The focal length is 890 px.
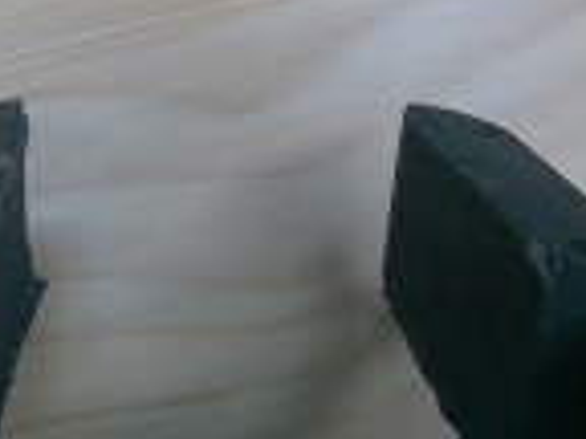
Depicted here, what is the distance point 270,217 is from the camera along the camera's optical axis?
11.8cm

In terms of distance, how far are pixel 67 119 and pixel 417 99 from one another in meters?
0.049

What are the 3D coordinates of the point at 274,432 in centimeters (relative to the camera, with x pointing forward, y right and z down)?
(10.8, -0.3, 2.5)

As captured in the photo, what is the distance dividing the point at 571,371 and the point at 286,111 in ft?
0.191

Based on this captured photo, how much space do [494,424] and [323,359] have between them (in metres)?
0.033

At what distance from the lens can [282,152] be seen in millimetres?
122

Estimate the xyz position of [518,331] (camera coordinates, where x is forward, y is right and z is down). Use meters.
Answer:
(0.078, 0.018, 0.009)

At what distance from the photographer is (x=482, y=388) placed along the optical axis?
3.34 inches

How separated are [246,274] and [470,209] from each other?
3.7 cm

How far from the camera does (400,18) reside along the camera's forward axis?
132 mm

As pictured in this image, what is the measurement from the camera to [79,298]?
110 mm

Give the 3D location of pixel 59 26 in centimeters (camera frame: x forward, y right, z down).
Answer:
(12.2, -3.4, -2.8)

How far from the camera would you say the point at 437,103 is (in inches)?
5.06

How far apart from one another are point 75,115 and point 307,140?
0.105ft

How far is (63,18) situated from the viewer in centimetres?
12.3

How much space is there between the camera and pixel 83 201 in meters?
0.114

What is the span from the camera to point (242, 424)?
4.24 inches
